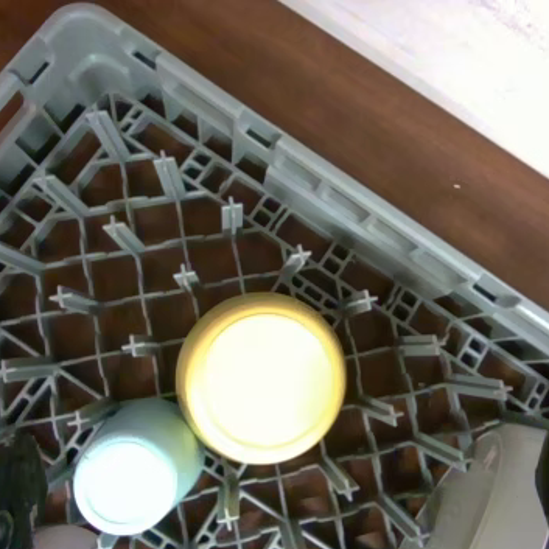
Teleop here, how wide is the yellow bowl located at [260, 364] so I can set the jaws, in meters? Roughly 0.106 meters
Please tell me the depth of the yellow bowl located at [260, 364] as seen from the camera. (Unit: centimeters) Roughly 31.3 centimeters
